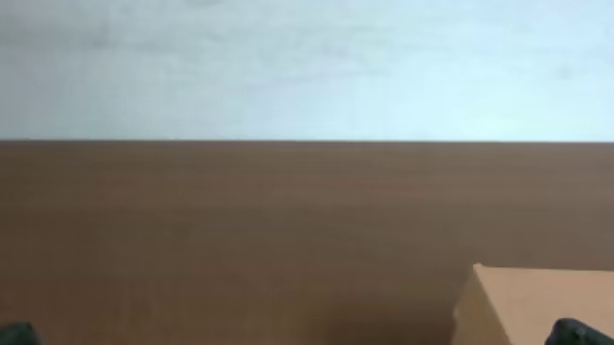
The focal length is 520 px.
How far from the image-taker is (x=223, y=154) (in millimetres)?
614

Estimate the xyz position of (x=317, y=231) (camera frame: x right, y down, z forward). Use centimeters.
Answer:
(0.9, 5.6, 49.0)

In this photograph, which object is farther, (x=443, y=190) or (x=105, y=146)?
(x=105, y=146)

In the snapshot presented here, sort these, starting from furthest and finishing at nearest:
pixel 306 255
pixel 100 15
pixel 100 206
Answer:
pixel 100 15
pixel 100 206
pixel 306 255

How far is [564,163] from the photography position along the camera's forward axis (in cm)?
64.7

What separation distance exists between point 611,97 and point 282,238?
19.49 inches

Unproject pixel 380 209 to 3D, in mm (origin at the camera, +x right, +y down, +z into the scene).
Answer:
(75, 38, 530)

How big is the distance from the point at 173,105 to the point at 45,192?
0.18 metres

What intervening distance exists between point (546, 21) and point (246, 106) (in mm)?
379

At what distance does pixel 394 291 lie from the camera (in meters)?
0.42

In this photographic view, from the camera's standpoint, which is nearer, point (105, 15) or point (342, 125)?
point (105, 15)

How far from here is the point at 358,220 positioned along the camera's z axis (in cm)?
51.0

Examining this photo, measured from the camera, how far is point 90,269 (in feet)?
1.39

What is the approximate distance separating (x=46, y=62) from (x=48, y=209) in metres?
0.19

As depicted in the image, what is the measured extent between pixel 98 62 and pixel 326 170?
0.29 metres

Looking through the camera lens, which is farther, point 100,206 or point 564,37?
point 564,37

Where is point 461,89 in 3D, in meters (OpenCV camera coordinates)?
(0.194, -0.105, 0.649)

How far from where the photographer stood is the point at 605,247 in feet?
1.63

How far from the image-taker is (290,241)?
475 mm

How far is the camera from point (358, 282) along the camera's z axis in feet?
1.42

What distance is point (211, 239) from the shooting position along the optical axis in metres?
0.47

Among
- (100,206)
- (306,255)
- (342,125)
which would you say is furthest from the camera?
(342,125)

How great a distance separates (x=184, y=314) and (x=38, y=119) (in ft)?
1.18
